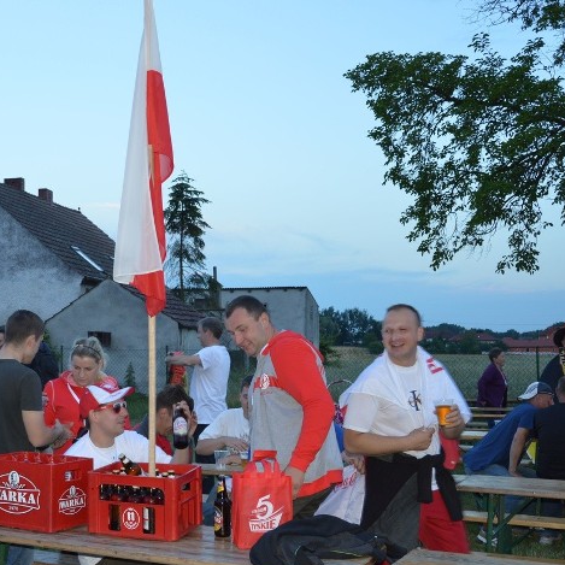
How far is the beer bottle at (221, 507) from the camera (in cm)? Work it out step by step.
Edge pixels: (223, 477), (222, 538)
Real size: about 28.3 cm
Size in pixels = sqrt((223 - 222)^2 + (538 - 477)^2) = 61 px
Focal length: about 860 px
Distance from the camera = focal length * real size / size in pixels = 860 * 28.3 / 61 = 399.0 cm
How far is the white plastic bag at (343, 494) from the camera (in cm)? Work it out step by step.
Edge pixels: (352, 465), (339, 518)
Real size: about 28.3 cm
Size in pixels = sqrt((352 - 339)^2 + (518 - 465)^2) = 55 px
Distance from the camera = focal length * real size / size in pixels = 860 * 28.3 / 55 = 442.5 cm
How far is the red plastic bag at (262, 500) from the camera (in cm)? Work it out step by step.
Edge pixels: (256, 451), (256, 542)
Real size: about 38.9 cm
Size in pixels = 542 - 451 = 91 px
Distance from the camera = focal length * real size / size in pixels = 860 * 38.9 / 91 = 367.6 cm
